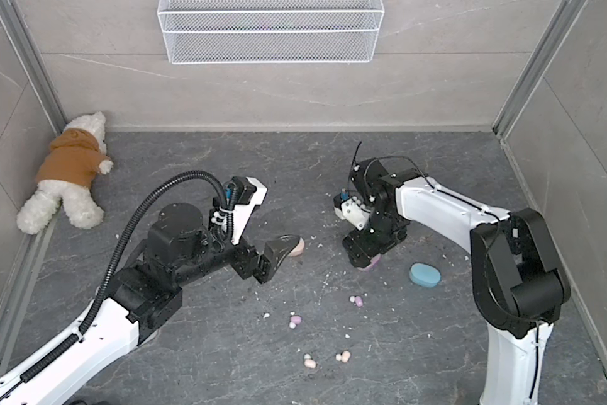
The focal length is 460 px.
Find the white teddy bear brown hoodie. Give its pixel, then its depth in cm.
(73, 160), 107.0 cm
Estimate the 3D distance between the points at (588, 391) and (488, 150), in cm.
58.7
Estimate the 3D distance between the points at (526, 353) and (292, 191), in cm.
61.8
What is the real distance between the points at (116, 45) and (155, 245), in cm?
66.6
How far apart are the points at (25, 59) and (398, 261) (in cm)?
95.2
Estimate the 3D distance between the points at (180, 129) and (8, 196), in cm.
44.1
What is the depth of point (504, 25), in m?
1.035
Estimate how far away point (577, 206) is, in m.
0.992
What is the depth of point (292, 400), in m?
0.812
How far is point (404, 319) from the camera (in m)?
0.906
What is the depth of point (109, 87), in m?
1.150
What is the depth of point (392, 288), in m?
0.947
